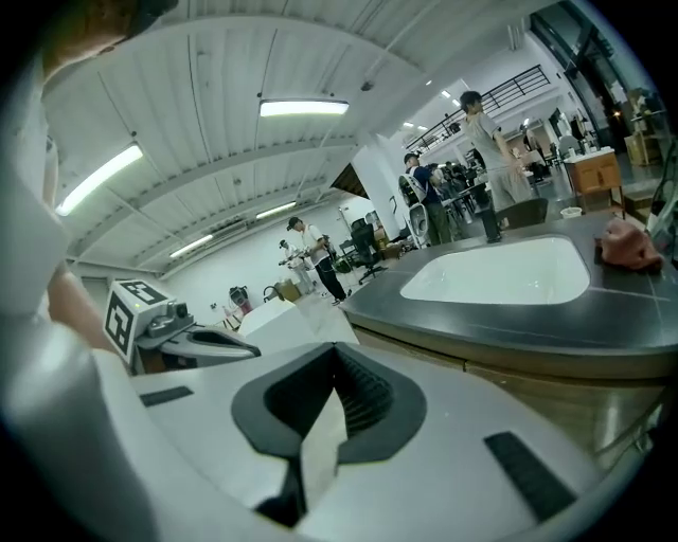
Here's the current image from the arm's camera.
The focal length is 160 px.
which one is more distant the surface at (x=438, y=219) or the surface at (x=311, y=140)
the surface at (x=311, y=140)
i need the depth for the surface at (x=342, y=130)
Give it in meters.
around 2.68 m
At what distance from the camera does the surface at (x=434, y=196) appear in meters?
around 1.85 m
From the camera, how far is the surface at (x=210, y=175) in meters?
around 1.81 m
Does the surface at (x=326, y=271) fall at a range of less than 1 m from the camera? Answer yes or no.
no
